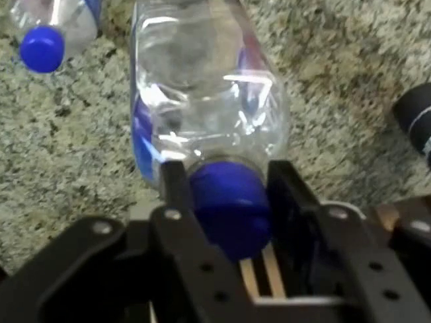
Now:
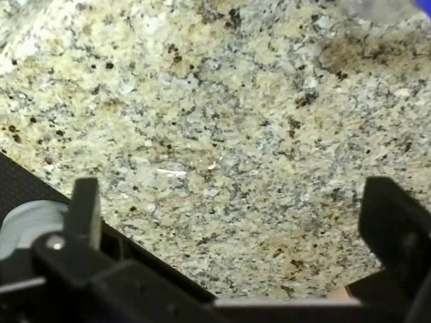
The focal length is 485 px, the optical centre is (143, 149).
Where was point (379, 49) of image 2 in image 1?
[111, 94]
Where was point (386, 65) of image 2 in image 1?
[115, 105]
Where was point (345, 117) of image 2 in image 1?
[89, 134]
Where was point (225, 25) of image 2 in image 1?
[10, 43]
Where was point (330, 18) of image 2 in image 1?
[80, 62]
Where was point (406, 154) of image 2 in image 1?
[131, 174]
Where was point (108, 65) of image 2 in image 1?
out of view
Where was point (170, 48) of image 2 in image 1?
out of view
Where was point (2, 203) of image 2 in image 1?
out of view
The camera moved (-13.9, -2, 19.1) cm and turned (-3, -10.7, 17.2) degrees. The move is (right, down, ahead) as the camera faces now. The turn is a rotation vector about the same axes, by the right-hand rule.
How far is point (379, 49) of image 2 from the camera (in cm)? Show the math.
Same point in image 1: (111, 94)
Lens distortion: small
Without the rotation = (111, 94) rotated by (3, 10.7, -17.2) degrees = (182, 67)
Parallax in x = 182 - 379 = -197 px
Pixels from centre = 182 - 143 = 39 px
Depth = (focal length * move right - pixels from centre * move ahead) / parallax = (485 * (-13.9) - 39 * 19.1) / (-197) = (-6741.5 - 744.9) / (-197) = -7486.4 / (-197) = 38.0 cm
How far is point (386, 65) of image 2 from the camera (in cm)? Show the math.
Same point in image 1: (115, 105)
Lens distortion: small
Without the rotation = (115, 105) rotated by (3, 10.7, -17.2) degrees = (189, 76)
Parallax in x = 189 - 386 = -197 px
Pixels from centre = 189 - 143 = 46 px
Depth = (focal length * move right - pixels from centre * move ahead) / parallax = (485 * (-13.9) - 46 * 19.1) / (-197) = (-6741.5 - 878.6) / (-197) = -7620.1 / (-197) = 38.7 cm
